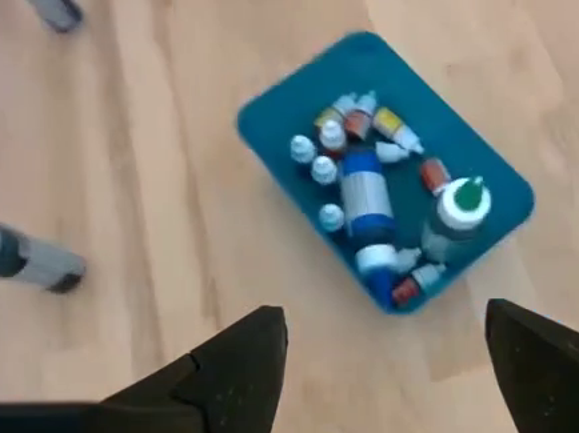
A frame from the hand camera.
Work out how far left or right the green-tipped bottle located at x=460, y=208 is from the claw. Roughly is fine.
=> right by 2 in
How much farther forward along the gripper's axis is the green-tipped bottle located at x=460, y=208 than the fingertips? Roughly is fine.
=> about 5 in
